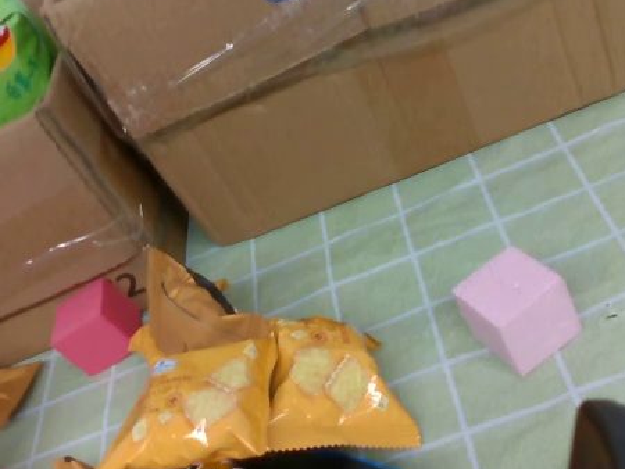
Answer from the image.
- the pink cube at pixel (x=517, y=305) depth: 37 centimeters
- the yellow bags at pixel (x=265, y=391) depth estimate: 37 centimeters
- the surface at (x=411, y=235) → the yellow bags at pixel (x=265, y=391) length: 16 centimeters
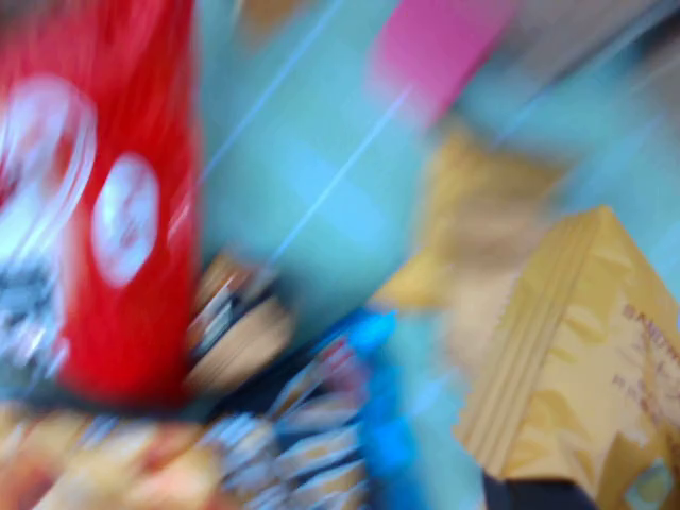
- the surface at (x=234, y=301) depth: 28 centimeters
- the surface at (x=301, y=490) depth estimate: 26 centimeters
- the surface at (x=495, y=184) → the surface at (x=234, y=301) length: 13 centimeters
